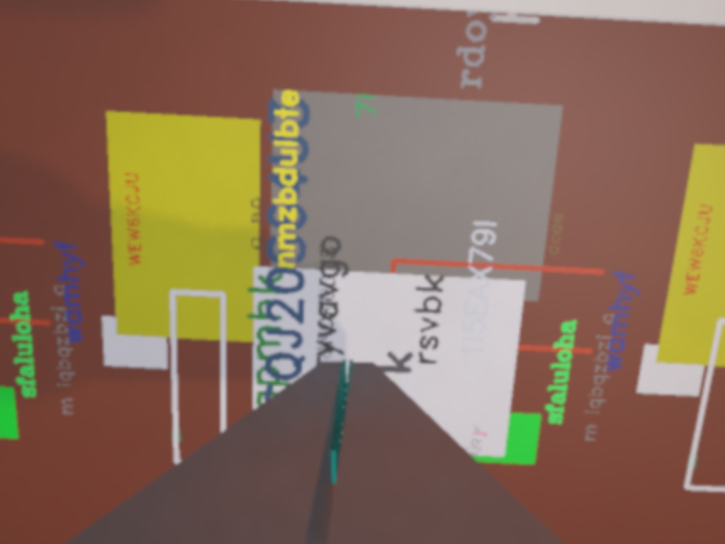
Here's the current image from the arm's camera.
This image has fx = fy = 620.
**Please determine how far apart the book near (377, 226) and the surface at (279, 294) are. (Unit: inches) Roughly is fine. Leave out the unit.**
1

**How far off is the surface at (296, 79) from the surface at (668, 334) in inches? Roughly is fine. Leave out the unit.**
4

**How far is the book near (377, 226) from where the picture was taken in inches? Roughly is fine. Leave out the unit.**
6

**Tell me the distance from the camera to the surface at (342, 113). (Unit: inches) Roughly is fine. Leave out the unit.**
5

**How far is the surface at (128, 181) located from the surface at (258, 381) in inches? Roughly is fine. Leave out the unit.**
2

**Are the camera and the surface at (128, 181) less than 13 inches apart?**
yes

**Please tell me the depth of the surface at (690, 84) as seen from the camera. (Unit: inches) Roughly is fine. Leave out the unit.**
5

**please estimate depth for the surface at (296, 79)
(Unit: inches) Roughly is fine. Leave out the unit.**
5

